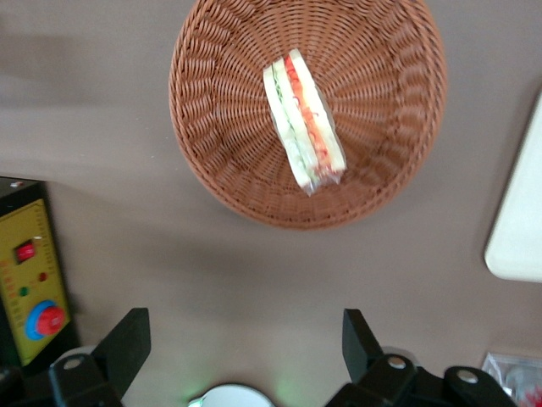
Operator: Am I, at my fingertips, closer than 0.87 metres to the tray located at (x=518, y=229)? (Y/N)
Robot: Y.
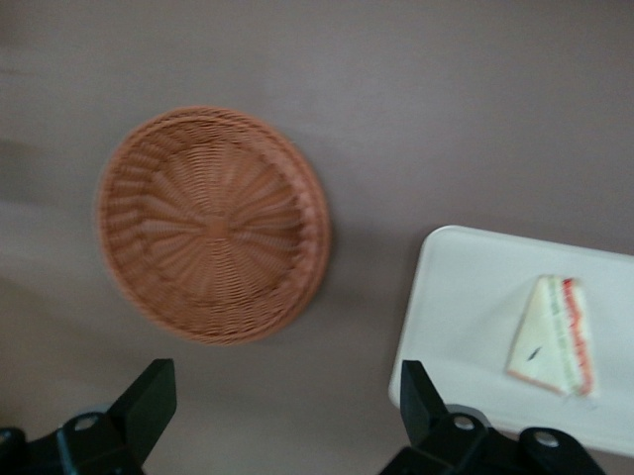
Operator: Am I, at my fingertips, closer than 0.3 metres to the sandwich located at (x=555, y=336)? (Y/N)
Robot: N.
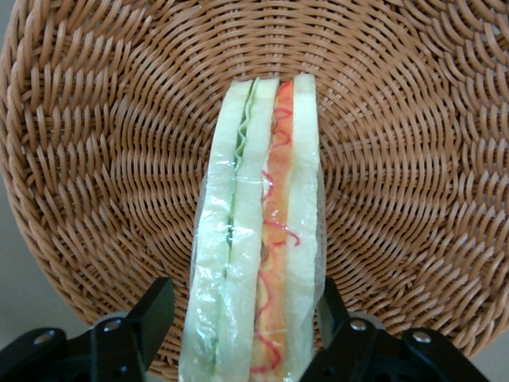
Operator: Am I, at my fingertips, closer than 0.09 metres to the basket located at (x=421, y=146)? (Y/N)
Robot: N.
